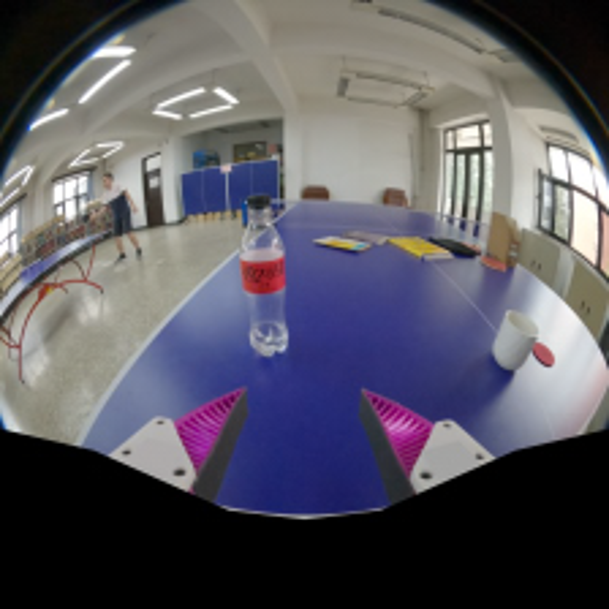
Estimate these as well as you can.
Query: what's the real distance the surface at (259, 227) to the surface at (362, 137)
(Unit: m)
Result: Around 6.696 meters.
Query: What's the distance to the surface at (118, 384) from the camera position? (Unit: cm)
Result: Around 28.5 centimeters.
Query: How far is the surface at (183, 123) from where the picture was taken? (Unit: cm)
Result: I'd estimate 485.1 centimeters.
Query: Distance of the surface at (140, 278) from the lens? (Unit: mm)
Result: Its depth is about 2806 millimeters.
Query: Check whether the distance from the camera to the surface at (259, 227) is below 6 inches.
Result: No.
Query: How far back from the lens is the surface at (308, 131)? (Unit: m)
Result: 5.151 meters from the camera.
